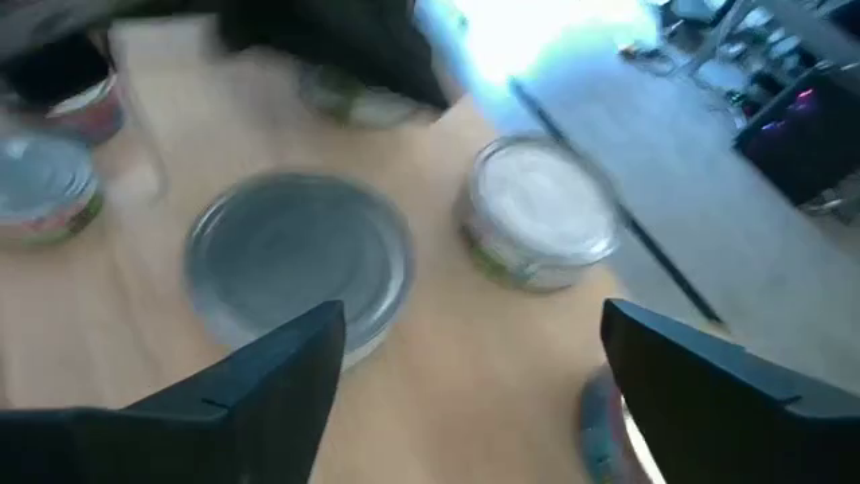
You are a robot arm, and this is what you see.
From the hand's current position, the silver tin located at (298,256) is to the left.
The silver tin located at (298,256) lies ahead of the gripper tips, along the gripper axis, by 0.064 metres.
